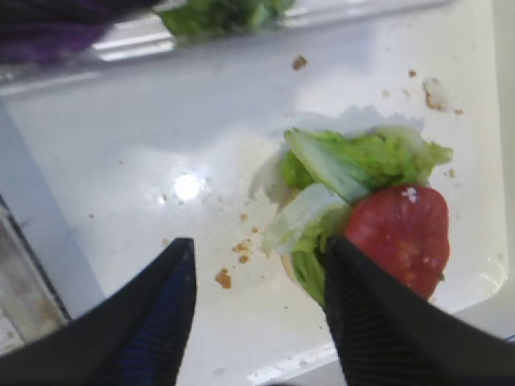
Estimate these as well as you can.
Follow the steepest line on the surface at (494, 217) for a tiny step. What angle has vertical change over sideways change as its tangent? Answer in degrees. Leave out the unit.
0
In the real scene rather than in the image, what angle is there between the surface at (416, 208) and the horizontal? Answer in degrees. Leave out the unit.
21
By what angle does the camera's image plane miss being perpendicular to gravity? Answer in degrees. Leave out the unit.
24
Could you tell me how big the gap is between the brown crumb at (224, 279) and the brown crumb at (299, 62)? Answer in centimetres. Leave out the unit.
11.0
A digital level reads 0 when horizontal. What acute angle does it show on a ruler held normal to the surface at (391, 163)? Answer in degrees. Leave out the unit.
73
